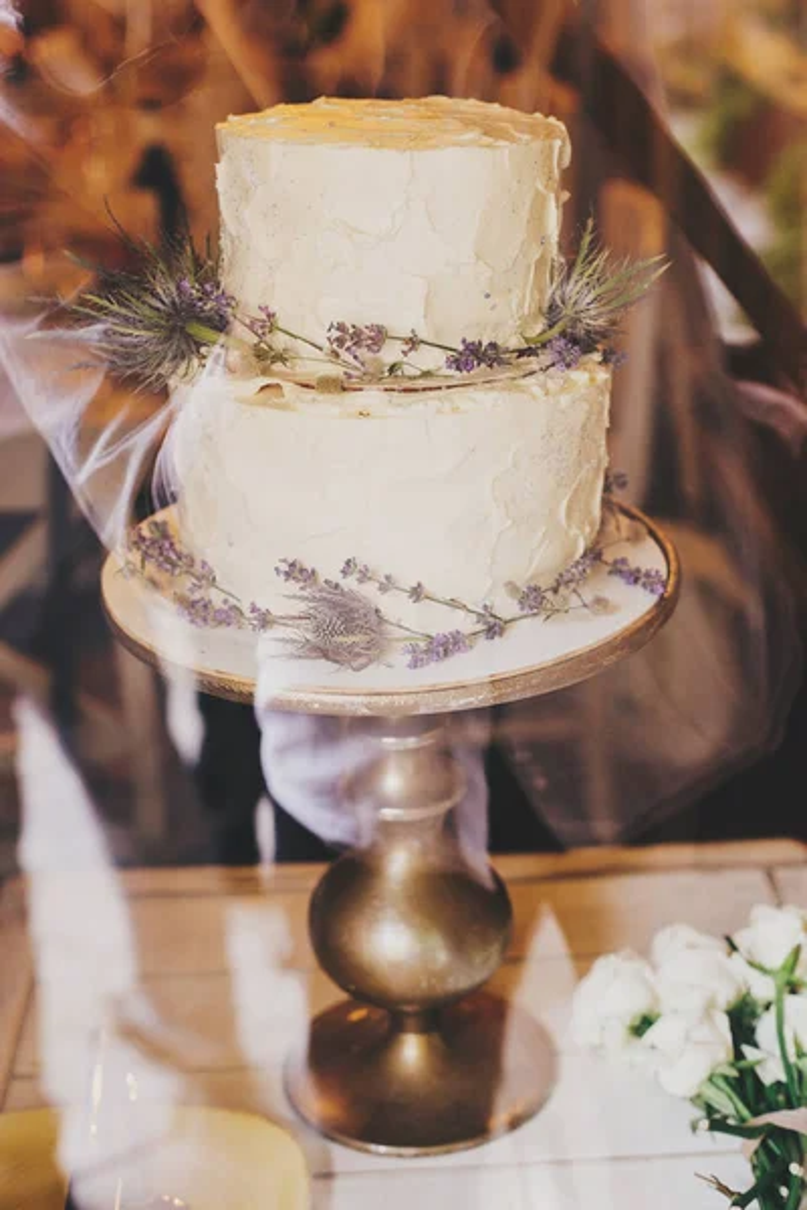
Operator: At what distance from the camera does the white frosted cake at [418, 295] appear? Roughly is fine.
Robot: approx. 98cm
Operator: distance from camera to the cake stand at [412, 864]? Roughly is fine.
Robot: approx. 115cm
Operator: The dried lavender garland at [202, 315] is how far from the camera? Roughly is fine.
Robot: approx. 100cm
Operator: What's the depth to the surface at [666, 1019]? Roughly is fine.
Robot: approx. 110cm
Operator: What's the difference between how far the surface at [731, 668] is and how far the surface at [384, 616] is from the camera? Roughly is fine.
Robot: approx. 42cm
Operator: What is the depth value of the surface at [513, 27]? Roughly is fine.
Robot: approx. 111cm
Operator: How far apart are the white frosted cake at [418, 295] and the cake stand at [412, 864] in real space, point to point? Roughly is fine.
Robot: approx. 35cm
